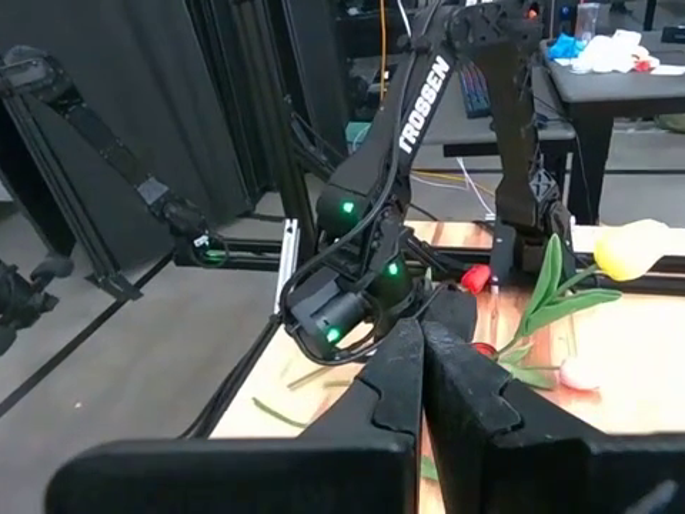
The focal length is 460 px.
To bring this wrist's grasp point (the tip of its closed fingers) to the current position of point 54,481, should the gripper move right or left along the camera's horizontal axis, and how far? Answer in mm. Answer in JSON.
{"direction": "left", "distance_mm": 42}

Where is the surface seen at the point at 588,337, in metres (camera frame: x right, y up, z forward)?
(0.321, -0.105, 0.575)

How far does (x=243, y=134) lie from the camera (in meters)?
2.805

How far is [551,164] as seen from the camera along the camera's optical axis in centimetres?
105.2

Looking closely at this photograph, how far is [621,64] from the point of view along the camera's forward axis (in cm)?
102.5

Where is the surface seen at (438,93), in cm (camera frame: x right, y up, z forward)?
(9.0, 15.2, 42.4)

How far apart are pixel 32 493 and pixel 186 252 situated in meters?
1.202

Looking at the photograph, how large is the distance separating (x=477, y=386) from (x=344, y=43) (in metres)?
3.744

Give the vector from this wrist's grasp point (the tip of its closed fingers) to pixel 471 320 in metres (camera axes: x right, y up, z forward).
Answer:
(0.119, -0.050, 0.380)

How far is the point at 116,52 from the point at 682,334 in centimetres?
238.6

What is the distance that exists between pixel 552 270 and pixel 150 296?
2.224 metres

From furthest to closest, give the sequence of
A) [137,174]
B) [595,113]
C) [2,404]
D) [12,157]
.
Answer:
[12,157]
[2,404]
[595,113]
[137,174]

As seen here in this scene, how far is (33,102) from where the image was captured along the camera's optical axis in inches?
79.36

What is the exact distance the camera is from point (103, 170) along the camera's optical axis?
2280mm

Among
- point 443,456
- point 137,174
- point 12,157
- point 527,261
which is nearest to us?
point 443,456

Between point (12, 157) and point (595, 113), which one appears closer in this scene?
point (595, 113)

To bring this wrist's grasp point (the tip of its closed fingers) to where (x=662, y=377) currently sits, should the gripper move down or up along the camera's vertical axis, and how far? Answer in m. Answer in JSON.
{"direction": "down", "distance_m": 0.123}

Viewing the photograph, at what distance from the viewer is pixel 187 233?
33.57 inches

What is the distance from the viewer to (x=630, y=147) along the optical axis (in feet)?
9.266

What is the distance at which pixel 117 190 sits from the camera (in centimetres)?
235.7

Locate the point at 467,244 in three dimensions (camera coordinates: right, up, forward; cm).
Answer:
(22.0, 2.1, 79.3)

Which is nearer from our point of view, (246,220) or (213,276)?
(213,276)

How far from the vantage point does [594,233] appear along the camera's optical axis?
764 mm

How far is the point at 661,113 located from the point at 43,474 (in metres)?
2.044

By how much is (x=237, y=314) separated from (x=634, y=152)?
2.589 m

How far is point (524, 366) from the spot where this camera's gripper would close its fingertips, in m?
0.508

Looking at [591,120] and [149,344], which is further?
[149,344]
